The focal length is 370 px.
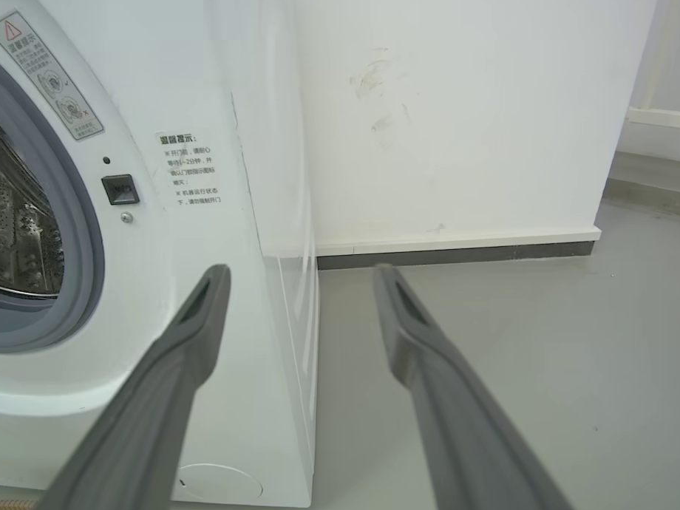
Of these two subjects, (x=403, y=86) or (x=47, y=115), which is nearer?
(x=47, y=115)

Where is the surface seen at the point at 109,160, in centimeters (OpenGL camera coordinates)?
(-16.2, 6.7, -23.7)

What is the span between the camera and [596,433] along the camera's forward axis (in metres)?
0.59

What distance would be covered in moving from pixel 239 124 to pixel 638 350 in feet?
2.77

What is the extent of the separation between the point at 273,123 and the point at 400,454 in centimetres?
51.6

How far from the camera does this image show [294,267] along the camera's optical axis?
0.42 m

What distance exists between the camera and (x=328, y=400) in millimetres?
657

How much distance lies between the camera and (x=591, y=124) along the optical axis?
32.52 inches

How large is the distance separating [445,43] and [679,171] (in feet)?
3.42

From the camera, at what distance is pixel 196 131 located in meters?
0.21

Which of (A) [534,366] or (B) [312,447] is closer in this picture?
(B) [312,447]

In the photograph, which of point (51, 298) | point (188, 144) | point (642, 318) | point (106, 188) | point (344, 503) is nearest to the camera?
point (188, 144)

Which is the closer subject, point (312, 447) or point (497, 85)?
point (312, 447)

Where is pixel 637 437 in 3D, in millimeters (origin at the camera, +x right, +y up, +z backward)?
(451, -278, -585)

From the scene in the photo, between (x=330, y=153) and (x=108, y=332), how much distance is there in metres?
0.63

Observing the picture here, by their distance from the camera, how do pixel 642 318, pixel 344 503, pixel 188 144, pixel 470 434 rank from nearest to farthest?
pixel 470 434 < pixel 188 144 < pixel 344 503 < pixel 642 318

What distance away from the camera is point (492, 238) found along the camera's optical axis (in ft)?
3.08

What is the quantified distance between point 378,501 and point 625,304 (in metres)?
0.68

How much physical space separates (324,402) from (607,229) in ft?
3.10

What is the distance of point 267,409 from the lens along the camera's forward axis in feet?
1.18

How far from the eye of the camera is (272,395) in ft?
1.15

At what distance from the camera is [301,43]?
720 millimetres

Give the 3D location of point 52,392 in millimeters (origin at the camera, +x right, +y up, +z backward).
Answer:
(-329, -158, -375)
